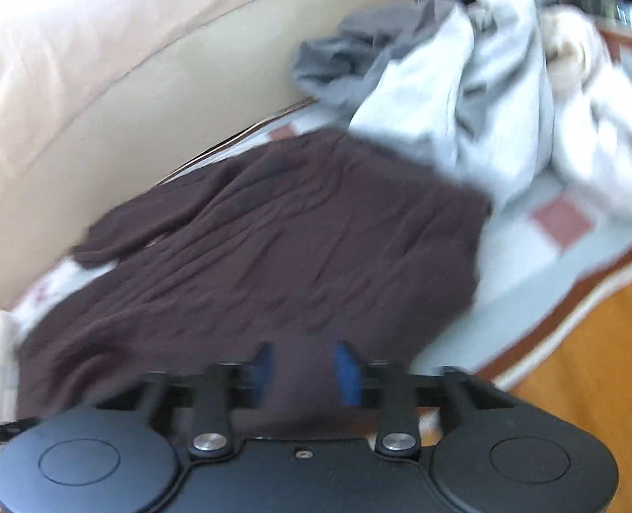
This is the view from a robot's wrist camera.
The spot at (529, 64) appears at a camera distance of 21.4 centimetres.
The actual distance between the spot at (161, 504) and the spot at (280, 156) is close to 35.2 centimetres.
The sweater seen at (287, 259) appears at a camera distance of 28.2 centimetres.
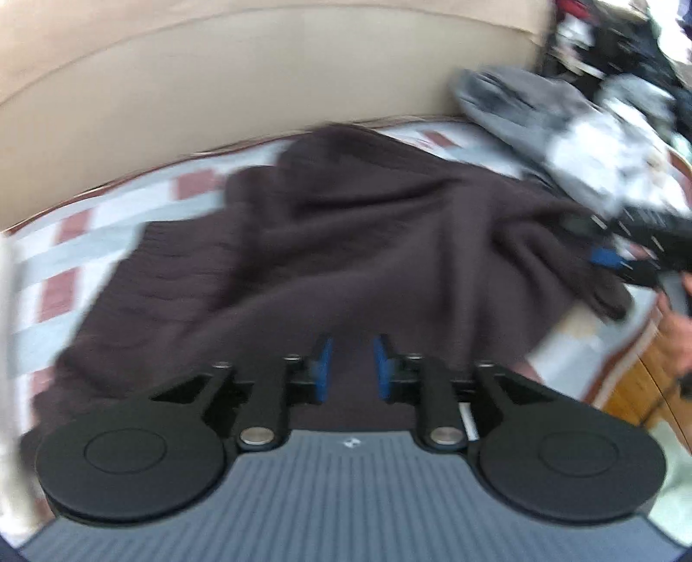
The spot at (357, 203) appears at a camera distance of 35.4 centimetres.
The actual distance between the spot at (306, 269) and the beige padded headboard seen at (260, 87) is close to 32.5 centimetres.
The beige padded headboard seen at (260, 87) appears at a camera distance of 41.3 centimetres.
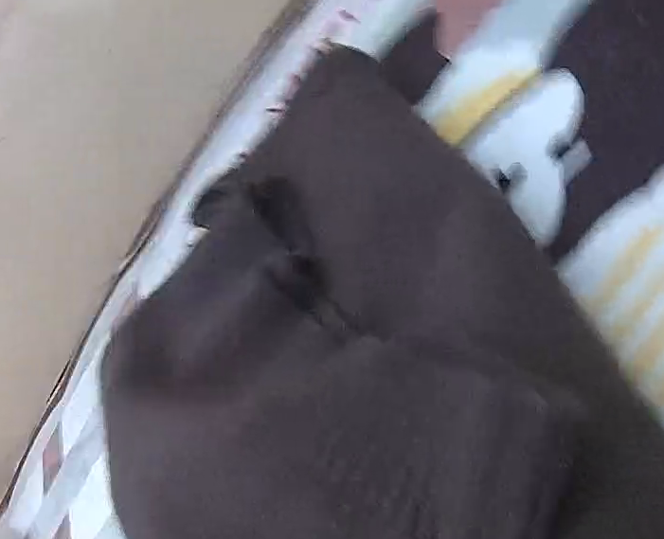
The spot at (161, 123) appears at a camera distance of 64.2 centimetres.
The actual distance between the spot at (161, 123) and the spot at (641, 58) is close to 45.2 centimetres.
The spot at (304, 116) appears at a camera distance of 42.7 centimetres.
